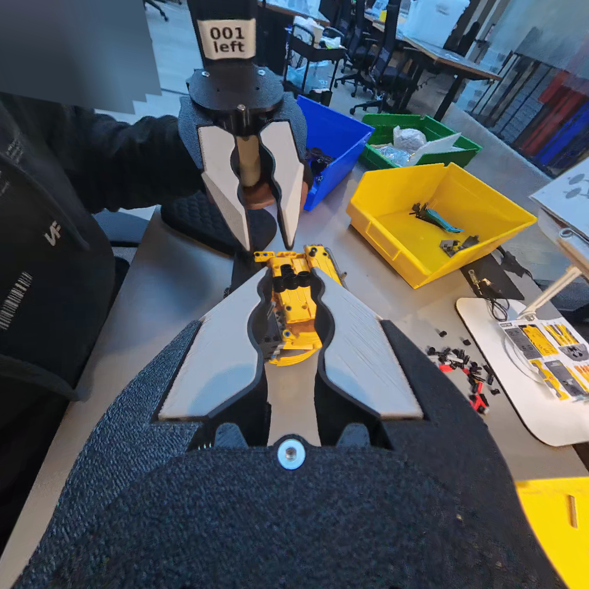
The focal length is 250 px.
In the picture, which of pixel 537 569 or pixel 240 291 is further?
pixel 240 291

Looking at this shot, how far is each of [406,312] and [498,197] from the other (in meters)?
0.345

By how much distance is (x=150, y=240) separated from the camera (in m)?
0.374

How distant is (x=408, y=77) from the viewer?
3.124m

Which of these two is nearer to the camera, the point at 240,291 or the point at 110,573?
the point at 110,573

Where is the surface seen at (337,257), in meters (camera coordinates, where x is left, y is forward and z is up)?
(-0.077, 0.439, 0.065)

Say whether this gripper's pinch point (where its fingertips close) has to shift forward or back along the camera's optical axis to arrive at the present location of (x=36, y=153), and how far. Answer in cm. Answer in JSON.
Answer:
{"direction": "forward", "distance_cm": 7.7}

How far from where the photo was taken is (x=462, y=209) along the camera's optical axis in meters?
0.562

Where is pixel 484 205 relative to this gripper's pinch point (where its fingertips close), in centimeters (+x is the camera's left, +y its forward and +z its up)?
(-40.4, 37.3, 17.6)

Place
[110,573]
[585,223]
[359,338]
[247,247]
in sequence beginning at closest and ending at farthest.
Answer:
[110,573]
[359,338]
[247,247]
[585,223]

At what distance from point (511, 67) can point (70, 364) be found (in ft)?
21.390

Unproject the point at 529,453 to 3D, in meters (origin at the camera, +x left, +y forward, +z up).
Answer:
(-0.283, 0.299, -0.192)

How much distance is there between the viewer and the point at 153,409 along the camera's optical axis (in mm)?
64

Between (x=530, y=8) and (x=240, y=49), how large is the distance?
6550mm

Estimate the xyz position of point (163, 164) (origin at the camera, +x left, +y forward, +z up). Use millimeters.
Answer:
(158, 297, 156)

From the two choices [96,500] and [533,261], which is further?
[533,261]

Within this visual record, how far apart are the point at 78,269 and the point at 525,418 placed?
1.847 ft

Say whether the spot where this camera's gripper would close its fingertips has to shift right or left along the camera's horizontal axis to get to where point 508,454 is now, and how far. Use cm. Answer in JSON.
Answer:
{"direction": "right", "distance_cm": 25.3}

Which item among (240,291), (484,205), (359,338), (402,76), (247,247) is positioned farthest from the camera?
(402,76)

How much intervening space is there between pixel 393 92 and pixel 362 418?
13.000ft

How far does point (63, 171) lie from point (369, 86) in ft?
16.639

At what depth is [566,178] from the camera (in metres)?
0.336

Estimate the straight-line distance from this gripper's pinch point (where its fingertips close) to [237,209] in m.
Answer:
0.058

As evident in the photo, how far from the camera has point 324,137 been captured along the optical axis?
64.6 cm

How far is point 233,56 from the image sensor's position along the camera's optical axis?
193 mm

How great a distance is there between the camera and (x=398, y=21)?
3.359 m

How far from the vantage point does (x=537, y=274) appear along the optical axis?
1.810m
